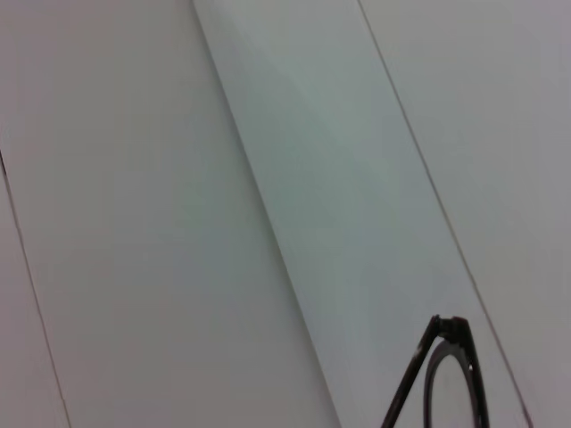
What distance separates point <218, 290> from the camera? Measure in cm. Format: JSON
Answer:
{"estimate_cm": 73.1}
What's the camera depth reading for point <0, 292>? Measure in cm. Format: JSON
Answer:
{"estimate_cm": 65.9}
Give me the depth of point <130, 53>. Measure in cm. Format: JSON
Answer:
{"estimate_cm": 74.7}
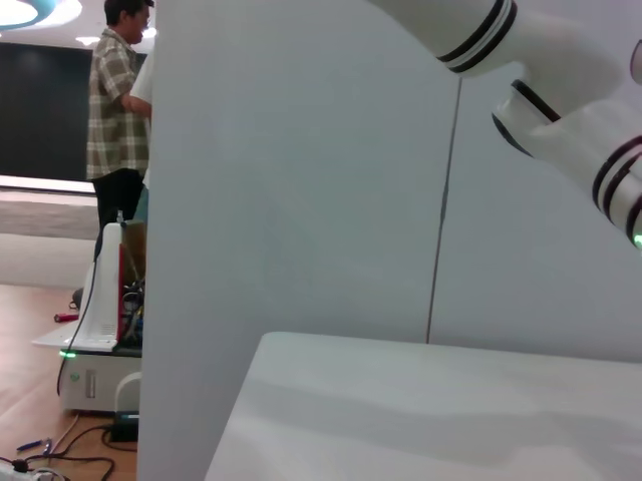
What distance separates point <196, 58> from the camera? Measure in cm. Format: JSON
Answer:
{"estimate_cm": 70.1}
What's the camera depth reading for point <27, 99>? Measure in cm. Format: JSON
Answer:
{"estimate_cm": 438.1}
Give me the depth of point <222, 153>. Measure in cm. Format: JSON
Answer:
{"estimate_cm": 71.5}
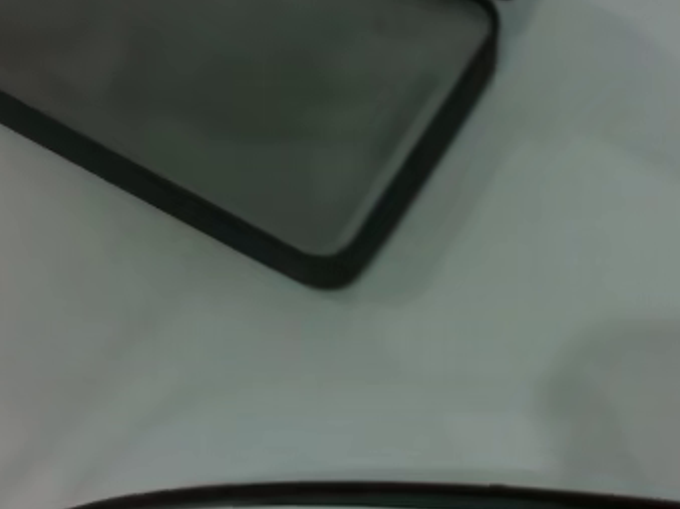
What distance separates point <29, 371> from the camera? Measure in cm. Format: JSON
Answer:
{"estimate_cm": 21.9}
What's the camera depth reading for point <313, 505>? Measure in cm. Format: JSON
Answer:
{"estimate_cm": 20.7}
Give me the depth of point <87, 345>. Measure in cm. Format: JSON
Answer:
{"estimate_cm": 22.0}
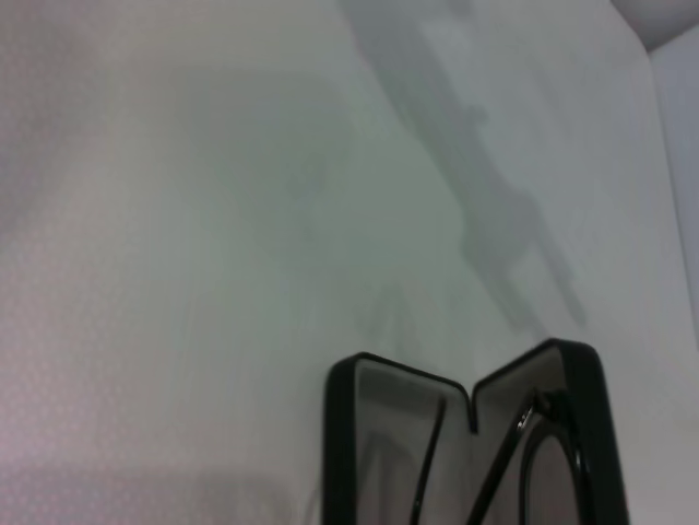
What distance separates point <122, 254> from the camera? Measure in cm. Format: JSON
Answer:
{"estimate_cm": 18.9}
What's the camera depth reading for point <239, 246>? Measure in cm. Format: JSON
Answer:
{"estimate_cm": 22.0}
Give me the depth of point <665, 256>. Measure in cm. Format: JSON
Answer:
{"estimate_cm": 49.5}
